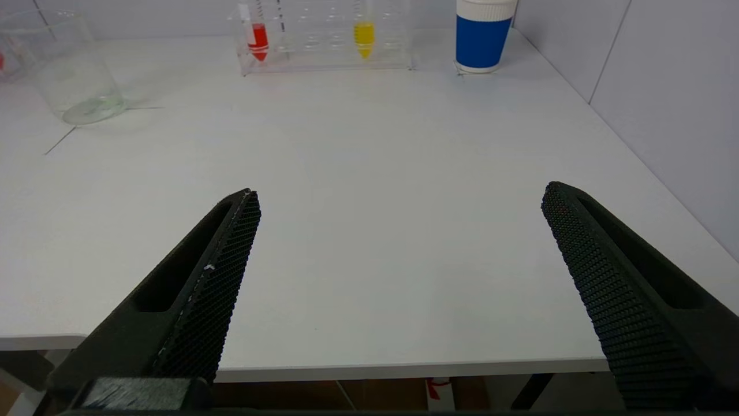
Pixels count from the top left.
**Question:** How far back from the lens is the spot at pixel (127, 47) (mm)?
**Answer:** approximately 617 millimetres

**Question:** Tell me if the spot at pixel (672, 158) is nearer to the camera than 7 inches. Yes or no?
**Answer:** no

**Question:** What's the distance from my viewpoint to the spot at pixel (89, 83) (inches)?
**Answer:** approximately 16.1 inches

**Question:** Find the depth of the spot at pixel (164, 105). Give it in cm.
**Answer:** approximately 45.4 centimetres

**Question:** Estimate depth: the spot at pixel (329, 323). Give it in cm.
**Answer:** approximately 23.3 centimetres

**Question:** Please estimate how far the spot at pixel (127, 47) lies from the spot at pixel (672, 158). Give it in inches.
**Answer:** approximately 29.9 inches

